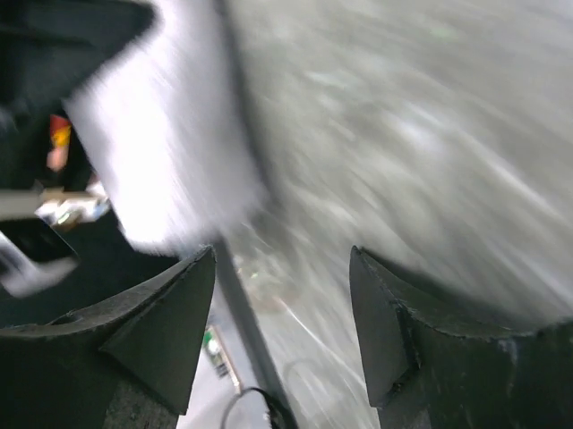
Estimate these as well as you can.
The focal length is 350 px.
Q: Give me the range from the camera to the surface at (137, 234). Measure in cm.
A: 18.8 cm from the camera.
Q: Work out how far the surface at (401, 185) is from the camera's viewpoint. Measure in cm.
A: I'd say 11.2 cm.
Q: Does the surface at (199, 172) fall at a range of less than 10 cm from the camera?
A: No.
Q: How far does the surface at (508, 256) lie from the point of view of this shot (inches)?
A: Estimated at 3.4 in.
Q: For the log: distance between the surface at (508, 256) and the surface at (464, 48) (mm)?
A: 51 mm
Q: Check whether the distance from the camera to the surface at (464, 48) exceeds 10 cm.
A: No.
